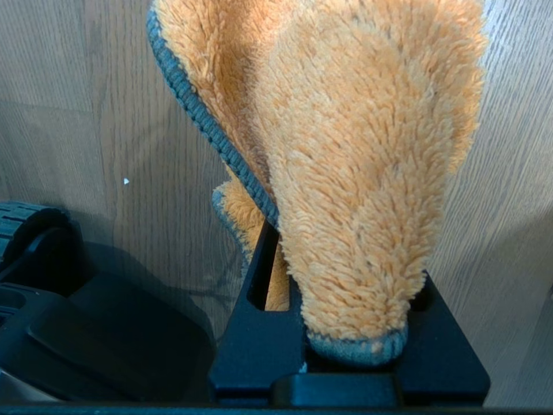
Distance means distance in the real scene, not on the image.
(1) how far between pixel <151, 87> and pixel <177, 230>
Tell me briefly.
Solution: Straight-line distance, pixel <151, 87> to pixel <177, 230>: 7.2 in.
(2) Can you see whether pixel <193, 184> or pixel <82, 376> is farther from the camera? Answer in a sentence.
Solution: Between pixel <193, 184> and pixel <82, 376>, the object deeper in the scene is pixel <193, 184>.
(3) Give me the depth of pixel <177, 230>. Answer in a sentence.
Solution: Seen from the camera, pixel <177, 230> lies at a depth of 19.5 in.
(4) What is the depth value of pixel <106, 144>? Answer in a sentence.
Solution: The distance from the camera to pixel <106, 144> comes out to 17.8 in.
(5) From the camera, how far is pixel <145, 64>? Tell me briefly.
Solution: By my estimate, pixel <145, 64> is 15.9 in from the camera.
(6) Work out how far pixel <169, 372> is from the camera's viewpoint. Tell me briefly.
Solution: Pixel <169, 372> has a depth from the camera of 16.7 in.
